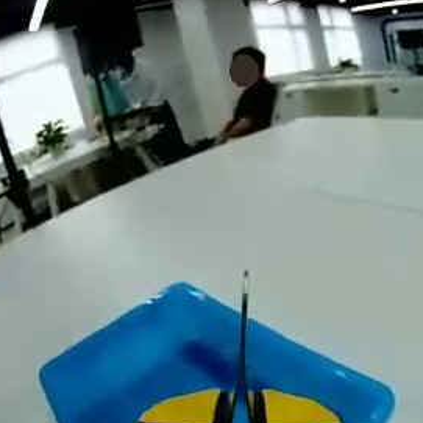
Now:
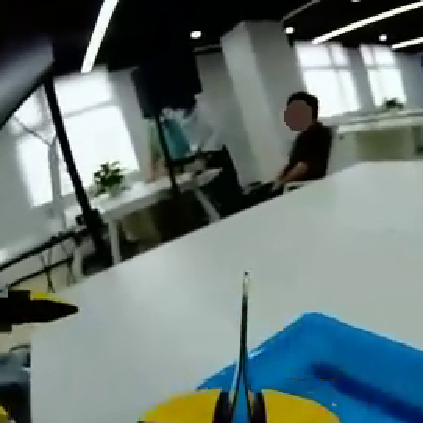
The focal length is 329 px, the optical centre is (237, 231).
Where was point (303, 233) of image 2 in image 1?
[220, 188]
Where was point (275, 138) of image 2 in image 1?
[223, 95]
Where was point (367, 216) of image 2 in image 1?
[293, 170]
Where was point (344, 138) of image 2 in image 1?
[291, 95]
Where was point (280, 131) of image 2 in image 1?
[227, 88]
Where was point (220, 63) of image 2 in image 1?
[171, 19]
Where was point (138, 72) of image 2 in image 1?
[78, 31]
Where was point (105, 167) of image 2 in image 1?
[47, 127]
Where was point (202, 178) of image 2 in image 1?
[142, 135]
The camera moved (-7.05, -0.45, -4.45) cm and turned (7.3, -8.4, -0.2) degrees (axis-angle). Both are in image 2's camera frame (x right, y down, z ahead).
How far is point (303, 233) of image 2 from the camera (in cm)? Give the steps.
Match in image 1: (220, 188)
Lens distortion: small
With the camera's turn undone = (220, 188) rotated by (-7.3, 8.4, 0.2) degrees = (268, 230)
Disparity in x = 268 − 303 = -35 px
Pixels from centre = 268 − 237 = 31 px
Depth = (focal length × move right − pixels from centre × move ahead) / disparity = (329 × (-7.05) − 31 × (-4.45)) / (-35) = (-2319.45 − (-137.95)) / (-35) = -2181.5 / (-35) = 62.3 cm
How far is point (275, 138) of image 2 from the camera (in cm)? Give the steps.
Match in image 1: (223, 95)
Lens distortion: too large to triangulate
Estimated depth ≈ 392.7 cm
